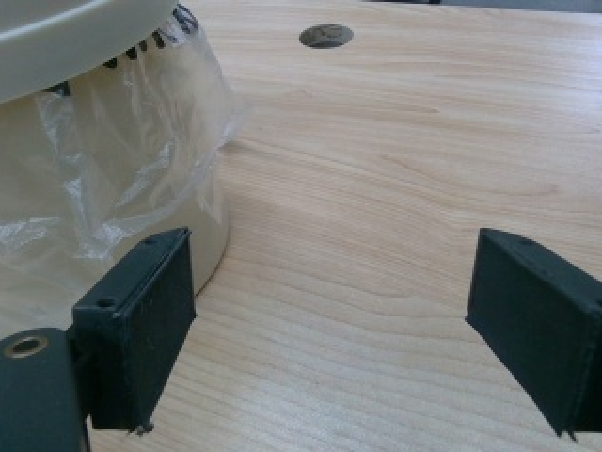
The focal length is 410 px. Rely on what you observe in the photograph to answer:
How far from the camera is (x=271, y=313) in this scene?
19.1 cm

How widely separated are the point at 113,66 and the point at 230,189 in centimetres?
13.7

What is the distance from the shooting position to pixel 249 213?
23.3 cm

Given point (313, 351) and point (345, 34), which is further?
point (345, 34)

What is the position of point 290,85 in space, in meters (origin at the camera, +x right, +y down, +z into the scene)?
(-0.008, -0.110, 0.319)

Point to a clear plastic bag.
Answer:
[38, 202]

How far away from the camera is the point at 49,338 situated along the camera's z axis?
6.4 cm

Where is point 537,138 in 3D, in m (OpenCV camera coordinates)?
(0.147, -0.054, 0.254)

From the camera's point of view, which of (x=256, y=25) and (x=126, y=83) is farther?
(x=256, y=25)

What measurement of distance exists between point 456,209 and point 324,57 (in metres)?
0.192

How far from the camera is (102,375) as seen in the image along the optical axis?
67 mm

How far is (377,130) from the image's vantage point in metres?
0.273

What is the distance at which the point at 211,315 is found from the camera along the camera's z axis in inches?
7.61

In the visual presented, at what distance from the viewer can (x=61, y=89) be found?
10.4cm

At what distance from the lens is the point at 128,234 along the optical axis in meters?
0.136

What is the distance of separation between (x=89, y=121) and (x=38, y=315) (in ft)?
0.262

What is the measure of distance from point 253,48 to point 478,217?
257 millimetres

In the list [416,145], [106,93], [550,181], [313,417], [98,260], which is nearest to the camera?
[106,93]
